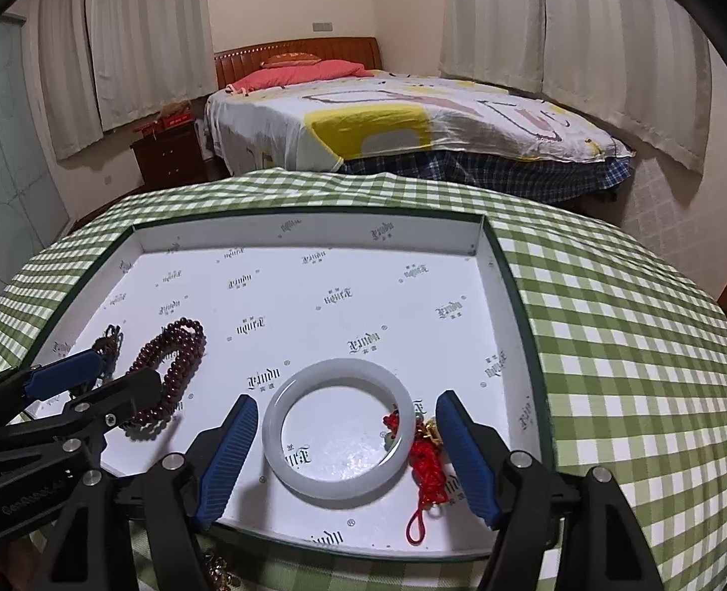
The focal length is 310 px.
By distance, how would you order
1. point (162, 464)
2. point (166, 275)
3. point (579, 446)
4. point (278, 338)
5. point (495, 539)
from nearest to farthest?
point (162, 464), point (495, 539), point (579, 446), point (278, 338), point (166, 275)

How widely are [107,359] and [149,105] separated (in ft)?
7.779

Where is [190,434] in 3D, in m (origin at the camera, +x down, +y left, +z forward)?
(0.071, 0.089, 0.129)

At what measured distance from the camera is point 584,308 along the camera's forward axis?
0.631 ft

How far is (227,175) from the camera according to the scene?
1827 mm

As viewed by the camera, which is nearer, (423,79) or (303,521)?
(303,521)

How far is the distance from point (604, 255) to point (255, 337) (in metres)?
0.334

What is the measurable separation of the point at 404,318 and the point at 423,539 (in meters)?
0.124

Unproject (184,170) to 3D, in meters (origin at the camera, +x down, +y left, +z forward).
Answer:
(-0.884, 1.199, 1.722)

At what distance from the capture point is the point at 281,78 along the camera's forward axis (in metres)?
1.537

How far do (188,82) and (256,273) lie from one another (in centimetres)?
233.7

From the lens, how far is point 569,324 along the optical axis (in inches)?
7.11

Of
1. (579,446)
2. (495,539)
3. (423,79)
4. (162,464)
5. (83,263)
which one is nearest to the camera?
(162,464)

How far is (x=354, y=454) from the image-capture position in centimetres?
12.5

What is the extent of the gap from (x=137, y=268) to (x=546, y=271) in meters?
0.372

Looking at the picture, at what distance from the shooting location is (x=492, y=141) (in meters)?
0.551

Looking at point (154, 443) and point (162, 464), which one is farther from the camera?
point (154, 443)

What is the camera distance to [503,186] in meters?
0.645

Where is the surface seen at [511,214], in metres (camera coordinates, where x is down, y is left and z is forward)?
(-0.101, -0.181, 0.337)

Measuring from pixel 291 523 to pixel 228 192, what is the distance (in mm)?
371

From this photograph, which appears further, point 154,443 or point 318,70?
point 318,70

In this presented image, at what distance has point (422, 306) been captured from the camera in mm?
192

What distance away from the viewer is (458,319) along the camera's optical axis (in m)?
0.183
